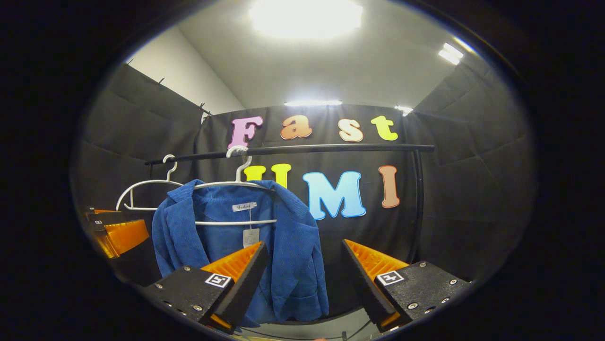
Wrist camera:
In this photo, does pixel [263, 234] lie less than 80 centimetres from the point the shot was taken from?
yes
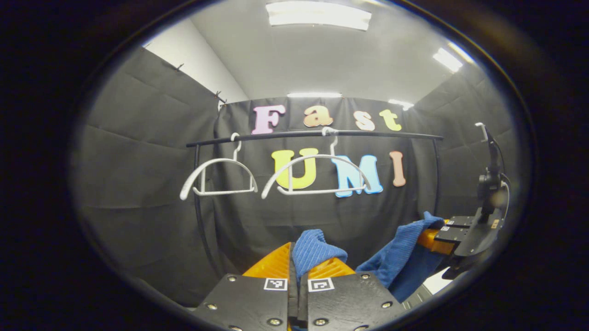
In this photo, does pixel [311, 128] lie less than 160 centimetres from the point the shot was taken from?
yes
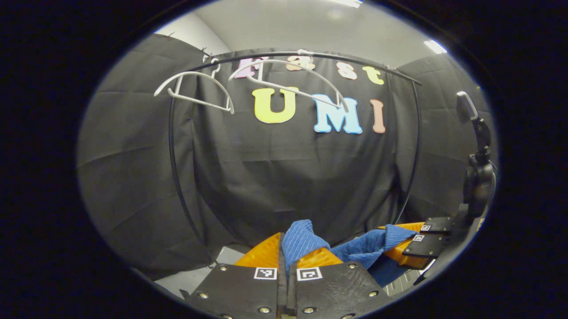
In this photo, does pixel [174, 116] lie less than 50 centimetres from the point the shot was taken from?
no
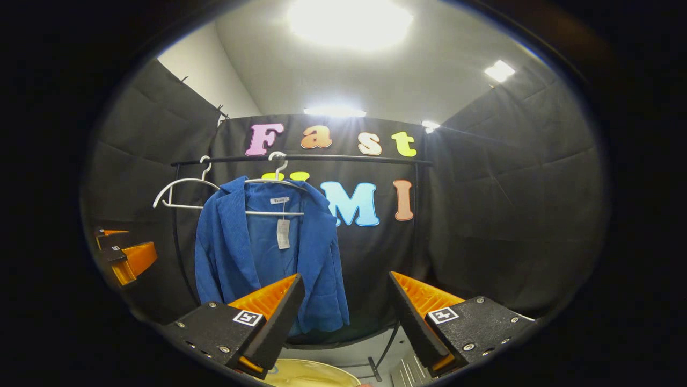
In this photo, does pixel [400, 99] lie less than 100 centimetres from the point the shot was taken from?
no
